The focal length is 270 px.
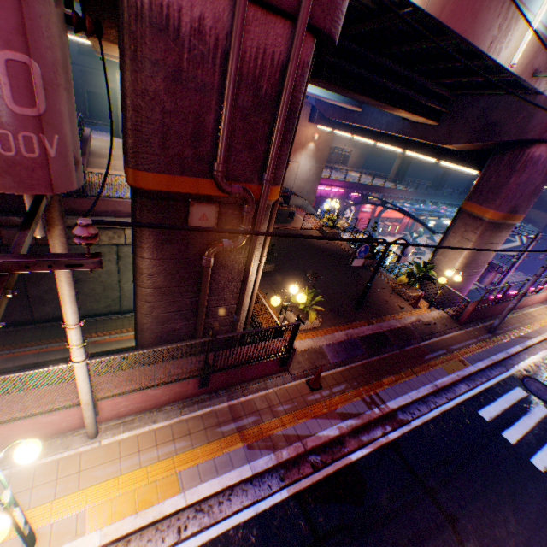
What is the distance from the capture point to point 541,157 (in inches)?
432

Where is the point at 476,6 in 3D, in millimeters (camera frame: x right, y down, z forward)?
(5140, -6763, 6926)

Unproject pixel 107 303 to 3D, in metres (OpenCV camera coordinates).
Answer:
(-9.72, 1.77, 15.98)

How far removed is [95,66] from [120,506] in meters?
45.5

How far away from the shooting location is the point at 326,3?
15.5 feet

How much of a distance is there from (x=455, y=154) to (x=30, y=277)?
72.2ft

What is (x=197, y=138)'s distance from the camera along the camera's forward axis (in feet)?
16.5

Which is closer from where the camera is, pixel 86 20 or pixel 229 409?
pixel 86 20

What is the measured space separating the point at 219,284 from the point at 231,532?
16.6 feet

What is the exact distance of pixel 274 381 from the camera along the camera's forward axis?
7902mm

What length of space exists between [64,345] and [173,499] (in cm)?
1267

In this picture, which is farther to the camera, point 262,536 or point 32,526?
point 262,536

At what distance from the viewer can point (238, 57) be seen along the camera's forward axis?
4434mm

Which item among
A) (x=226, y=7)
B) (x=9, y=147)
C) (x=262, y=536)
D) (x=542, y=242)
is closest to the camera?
(x=9, y=147)

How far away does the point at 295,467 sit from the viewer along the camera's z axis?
630 cm

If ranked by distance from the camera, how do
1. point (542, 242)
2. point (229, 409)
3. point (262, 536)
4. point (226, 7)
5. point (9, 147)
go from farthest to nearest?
point (542, 242) → point (229, 409) → point (262, 536) → point (226, 7) → point (9, 147)

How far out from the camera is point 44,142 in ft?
6.62

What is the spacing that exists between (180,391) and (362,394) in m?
5.28

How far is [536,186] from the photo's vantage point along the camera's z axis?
39.9 ft

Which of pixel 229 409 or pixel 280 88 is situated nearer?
pixel 280 88

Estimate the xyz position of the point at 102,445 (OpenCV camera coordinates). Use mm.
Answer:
(-3524, 3542, 5625)

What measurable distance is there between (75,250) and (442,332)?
17.8 meters

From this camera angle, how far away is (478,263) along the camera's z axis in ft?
46.2
